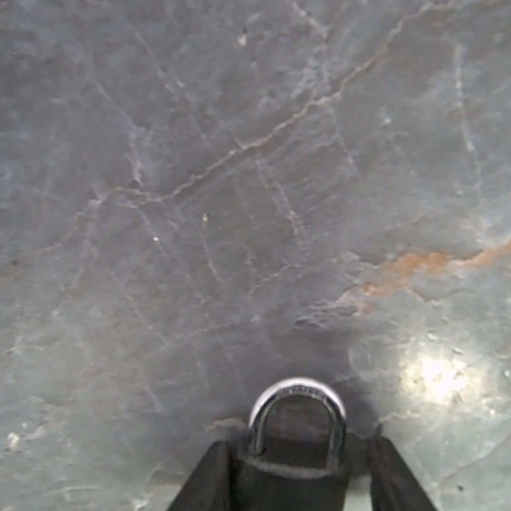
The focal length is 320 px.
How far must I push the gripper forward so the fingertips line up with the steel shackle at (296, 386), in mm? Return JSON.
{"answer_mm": 9}
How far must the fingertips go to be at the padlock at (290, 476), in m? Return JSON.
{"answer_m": 0.008}
